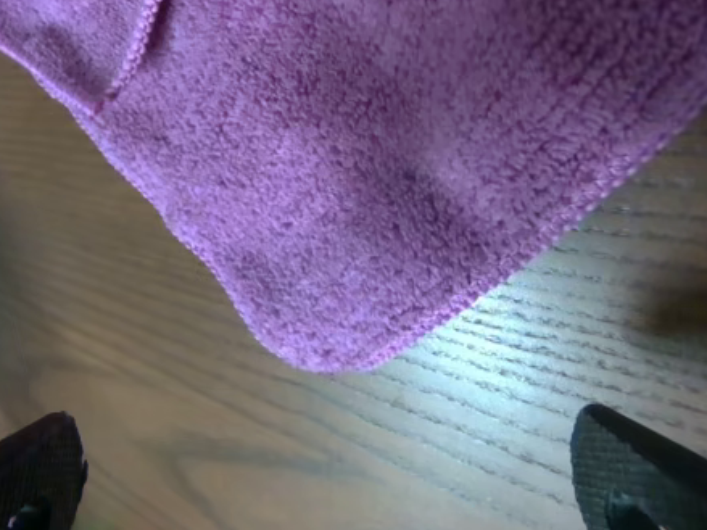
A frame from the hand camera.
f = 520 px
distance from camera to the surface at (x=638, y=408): 11.4 cm
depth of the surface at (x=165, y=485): 22.7 cm
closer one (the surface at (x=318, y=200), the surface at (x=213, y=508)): the surface at (x=318, y=200)
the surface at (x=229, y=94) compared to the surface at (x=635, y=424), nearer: the surface at (x=635, y=424)
